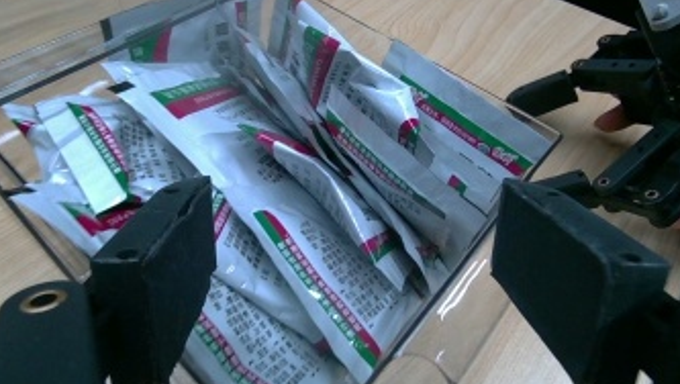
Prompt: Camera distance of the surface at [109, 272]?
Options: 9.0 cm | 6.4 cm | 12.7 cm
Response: 6.4 cm

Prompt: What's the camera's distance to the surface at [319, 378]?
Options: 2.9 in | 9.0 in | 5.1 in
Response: 5.1 in

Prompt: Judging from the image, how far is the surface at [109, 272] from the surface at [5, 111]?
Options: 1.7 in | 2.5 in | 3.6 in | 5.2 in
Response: 5.2 in

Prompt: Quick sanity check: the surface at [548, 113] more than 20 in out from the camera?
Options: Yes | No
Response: No

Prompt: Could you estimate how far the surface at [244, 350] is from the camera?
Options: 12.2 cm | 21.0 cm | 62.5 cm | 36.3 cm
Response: 12.2 cm

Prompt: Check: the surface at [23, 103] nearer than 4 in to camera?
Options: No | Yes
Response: No

